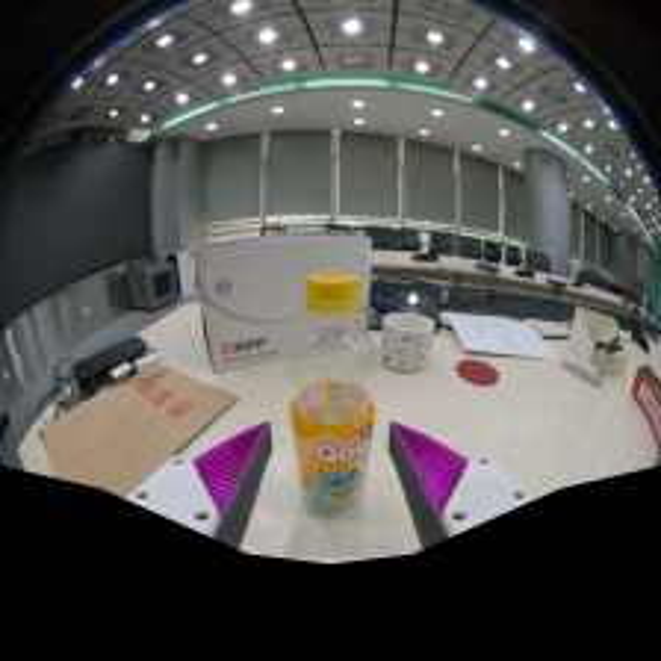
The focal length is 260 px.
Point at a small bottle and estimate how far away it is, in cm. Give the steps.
Pixel: (331, 408)
Opposite edges: (296, 393), (367, 393)
Apparent size = 367 − 296 = 71 px
True size ≈ 4.3 cm
Depth = focal length × true size / apparent size = 260 × 4.3 / 71 = 15.7 cm
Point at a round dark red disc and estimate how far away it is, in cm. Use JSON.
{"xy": [479, 373], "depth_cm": 42.1}
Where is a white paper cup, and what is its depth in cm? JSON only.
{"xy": [408, 337], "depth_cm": 40.9}
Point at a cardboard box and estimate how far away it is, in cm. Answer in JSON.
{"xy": [252, 290], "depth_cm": 39.8}
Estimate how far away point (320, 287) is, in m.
0.135
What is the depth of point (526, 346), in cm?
49.9
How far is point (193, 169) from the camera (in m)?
3.598
